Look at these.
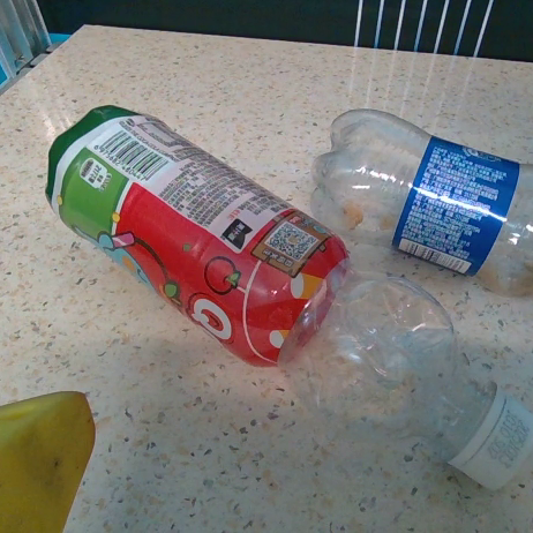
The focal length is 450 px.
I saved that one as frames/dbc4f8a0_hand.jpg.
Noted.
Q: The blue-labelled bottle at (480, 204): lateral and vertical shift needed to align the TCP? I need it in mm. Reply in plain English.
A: The gripper is lined up with the blue-labelled bottle at (480, 204) once it moves 70 mm to the right and 6 mm up.
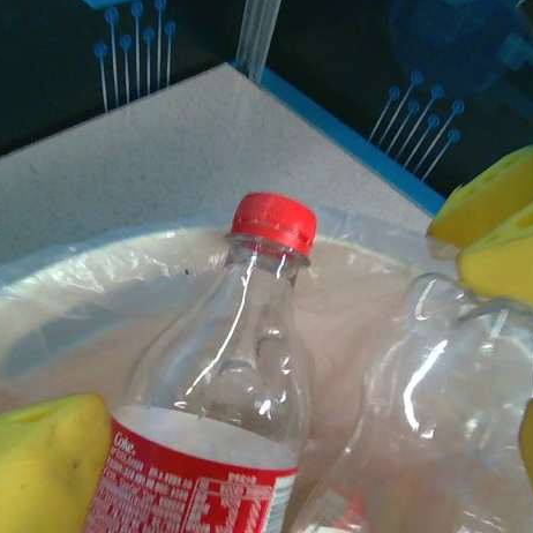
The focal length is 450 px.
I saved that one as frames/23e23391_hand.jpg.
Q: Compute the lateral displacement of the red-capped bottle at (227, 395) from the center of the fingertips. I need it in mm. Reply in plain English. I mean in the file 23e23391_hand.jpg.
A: The left/right gap between the gripper fingers and the red-capped bottle at (227, 395) measures 25 mm to the left.
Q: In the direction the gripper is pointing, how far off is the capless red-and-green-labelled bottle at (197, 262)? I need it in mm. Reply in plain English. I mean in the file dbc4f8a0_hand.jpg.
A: Looking down the gripper's axis, the fingertips are behind the capless red-and-green-labelled bottle at (197, 262) by 70 mm.
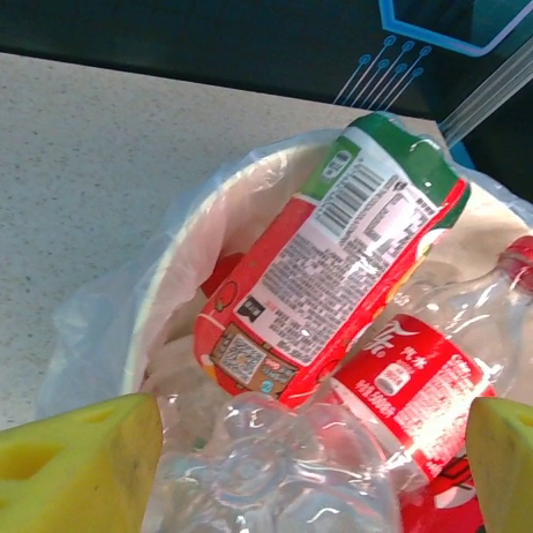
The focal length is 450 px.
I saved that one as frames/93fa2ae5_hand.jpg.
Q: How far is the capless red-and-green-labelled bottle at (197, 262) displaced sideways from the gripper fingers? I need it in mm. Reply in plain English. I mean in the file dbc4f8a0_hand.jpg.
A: The off-center distance of the capless red-and-green-labelled bottle at (197, 262) from the gripper centerline is 40 mm to the left.
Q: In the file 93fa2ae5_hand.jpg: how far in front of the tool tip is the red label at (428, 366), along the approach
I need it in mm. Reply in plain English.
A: Ignoring sideways offset, the red label at (428, 366) is ahead of the fingertips along the tool axis by 77 mm.
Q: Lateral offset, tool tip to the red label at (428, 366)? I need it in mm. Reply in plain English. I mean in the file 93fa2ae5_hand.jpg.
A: I need to move sideways to line up with the red label at (428, 366), and the move is 47 mm to the right.
